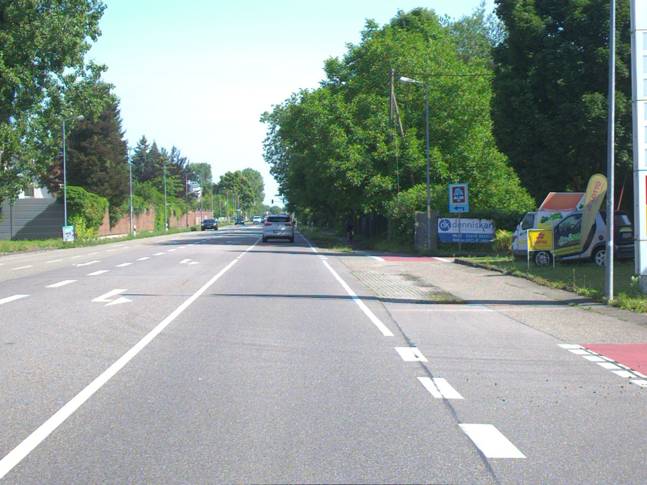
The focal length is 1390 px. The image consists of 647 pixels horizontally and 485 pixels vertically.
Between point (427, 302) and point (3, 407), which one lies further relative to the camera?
point (427, 302)

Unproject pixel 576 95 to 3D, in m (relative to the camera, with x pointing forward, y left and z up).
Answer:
(53.30, -9.74, 5.64)

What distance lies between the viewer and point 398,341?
16.4 metres

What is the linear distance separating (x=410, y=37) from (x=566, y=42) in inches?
904

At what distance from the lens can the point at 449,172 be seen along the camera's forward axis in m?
70.3

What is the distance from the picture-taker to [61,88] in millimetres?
78945

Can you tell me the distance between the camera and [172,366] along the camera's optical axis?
1372cm

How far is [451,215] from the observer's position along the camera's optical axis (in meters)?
57.4

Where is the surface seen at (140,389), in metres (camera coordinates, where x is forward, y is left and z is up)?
(11.88, 1.57, -1.25)

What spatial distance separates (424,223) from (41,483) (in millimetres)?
55450

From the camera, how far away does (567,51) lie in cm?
5310

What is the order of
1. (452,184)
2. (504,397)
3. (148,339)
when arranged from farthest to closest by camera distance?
(452,184)
(148,339)
(504,397)

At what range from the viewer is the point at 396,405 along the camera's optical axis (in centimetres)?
1099

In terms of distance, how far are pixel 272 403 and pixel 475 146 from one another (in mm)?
60324

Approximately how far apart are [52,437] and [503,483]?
10.7 ft

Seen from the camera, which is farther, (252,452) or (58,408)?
(58,408)

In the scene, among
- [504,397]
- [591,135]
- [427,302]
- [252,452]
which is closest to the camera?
[252,452]

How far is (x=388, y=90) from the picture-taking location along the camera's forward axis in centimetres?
7289

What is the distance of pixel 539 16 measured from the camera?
5400 centimetres

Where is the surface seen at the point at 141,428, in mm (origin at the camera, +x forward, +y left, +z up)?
(9825, 1286, -1305)

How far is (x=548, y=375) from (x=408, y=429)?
12.8 ft

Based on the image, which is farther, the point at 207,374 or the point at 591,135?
the point at 591,135

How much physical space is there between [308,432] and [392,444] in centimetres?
83
